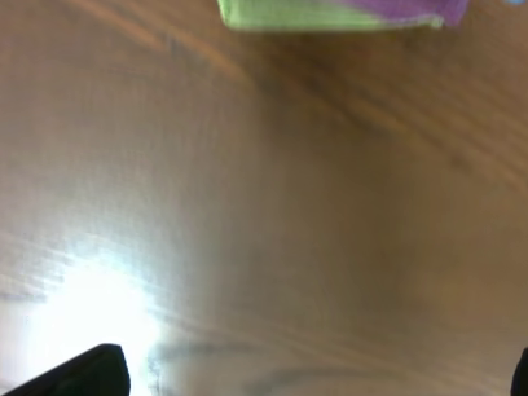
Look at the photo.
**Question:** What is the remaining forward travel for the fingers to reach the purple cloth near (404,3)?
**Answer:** about 7.7 in

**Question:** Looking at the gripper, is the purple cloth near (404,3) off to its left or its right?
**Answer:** right

